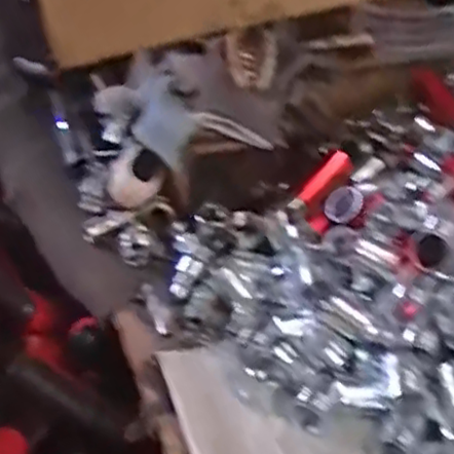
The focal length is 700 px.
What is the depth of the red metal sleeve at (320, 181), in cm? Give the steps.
Edge pixels: (302, 201), (348, 155)
Real size ≈ 6.0 cm
Size in the image = √((348 − 302)² + (201 − 155)²) = 65 px
Distance = focal length × real size / size in the image = 700 × 6.0 / 65 = 64.6 cm
